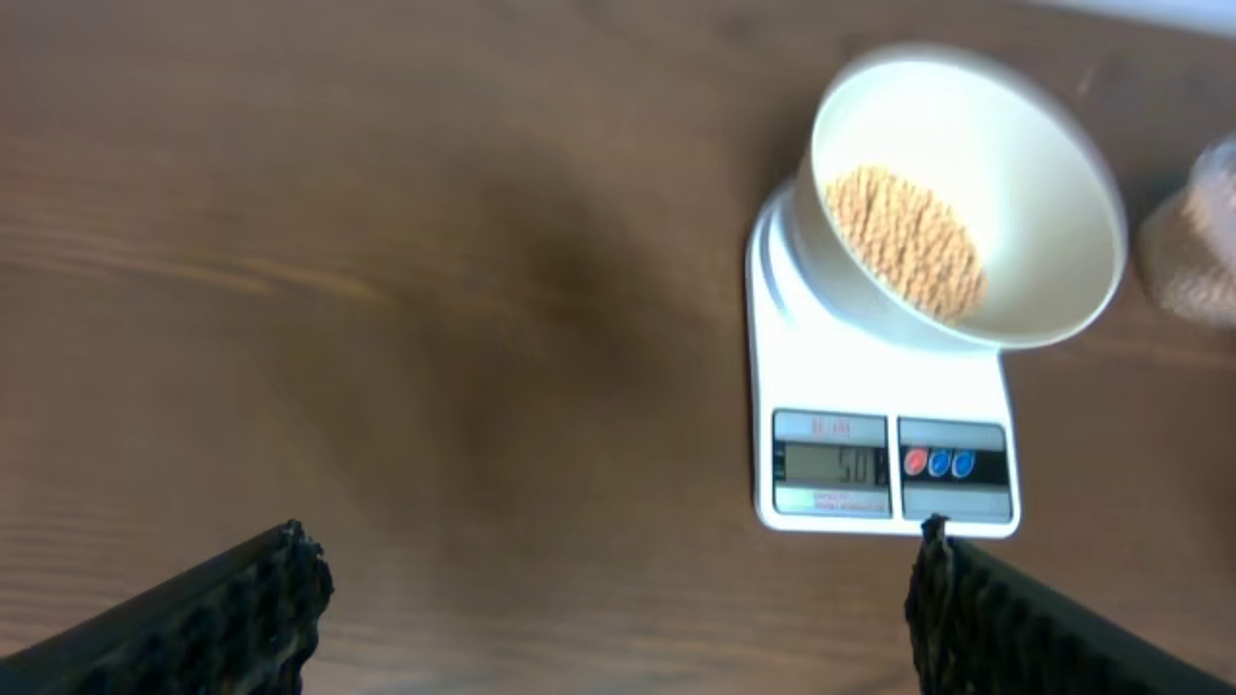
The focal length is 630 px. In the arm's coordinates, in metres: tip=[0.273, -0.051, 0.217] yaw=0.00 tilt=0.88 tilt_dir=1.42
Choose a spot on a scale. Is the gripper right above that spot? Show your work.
Scale: pixel (885, 450)
Going straight down, the gripper lands at: (531, 605)
Offset right in the picture ≈ 0.182 m
Offset up in the picture ≈ 0.079 m
Picture right, in the arm's axes = (cos(yaw), sin(yaw)) = (cos(0.00), sin(0.00)) = (1.000, 0.000)
Picture up, in the arm's axes = (-sin(yaw), cos(yaw)) = (0.000, 1.000)
Move = offset right · picture right + offset up · picture up = 0.182 · (1.000, 0.000) + 0.079 · (0.000, 1.000) = (0.182, 0.079) m
Goal = tip + move = (0.273, -0.051) + (0.182, 0.079) = (0.455, 0.028) m
Length of the move = √(0.182² + 0.079²) = 0.198 m
Lined up (within 0.02 m)? 0.198 ≥ 0.02, so no
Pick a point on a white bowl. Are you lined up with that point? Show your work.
White bowl: pixel (933, 114)
Going straight down, the gripper lands at: (531, 605)
Offset right in the picture ≈ 0.206 m
Offset up in the picture ≈ 0.260 m
Picture right, in the arm's axes = (cos(yaw), sin(yaw)) = (cos(0.00), sin(0.00)) = (1.000, 0.000)
Picture up, in the arm's axes = (-sin(yaw), cos(yaw)) = (0.000, 1.000)
Move = offset right · picture right + offset up · picture up = 0.206 · (1.000, 0.000) + 0.260 · (0.000, 1.000) = (0.206, 0.260) m
Goal = tip + move = (0.273, -0.051) + (0.206, 0.260) = (0.479, 0.209) m
Length of the move = √(0.206² + 0.260²) = 0.332 m
Lined up (within 0.02 m)? 0.332 ≥ 0.02, so no
